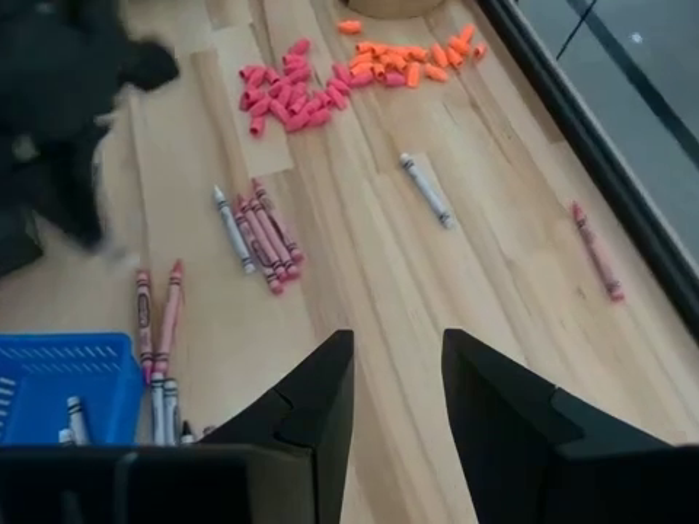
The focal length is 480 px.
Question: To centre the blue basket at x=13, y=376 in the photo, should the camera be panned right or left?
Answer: left

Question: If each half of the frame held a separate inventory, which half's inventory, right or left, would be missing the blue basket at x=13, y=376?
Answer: right

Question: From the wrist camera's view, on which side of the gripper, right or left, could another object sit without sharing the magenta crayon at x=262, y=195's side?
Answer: right

